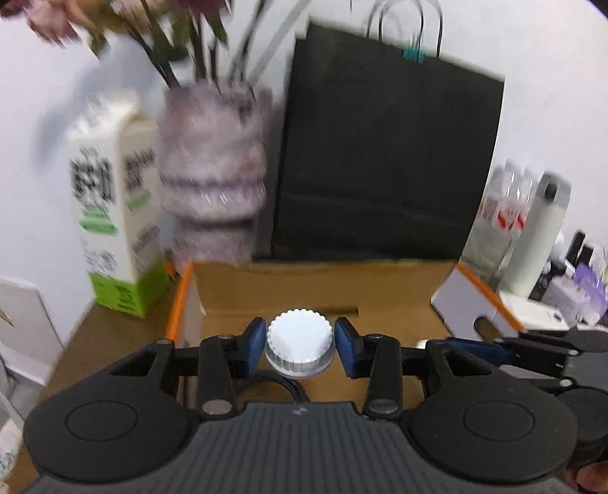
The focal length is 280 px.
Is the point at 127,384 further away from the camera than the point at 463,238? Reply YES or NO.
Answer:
NO
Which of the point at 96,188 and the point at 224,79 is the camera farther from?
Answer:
point at 224,79
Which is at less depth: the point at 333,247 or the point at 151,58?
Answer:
point at 151,58
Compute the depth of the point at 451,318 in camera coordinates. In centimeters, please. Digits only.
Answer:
32.2
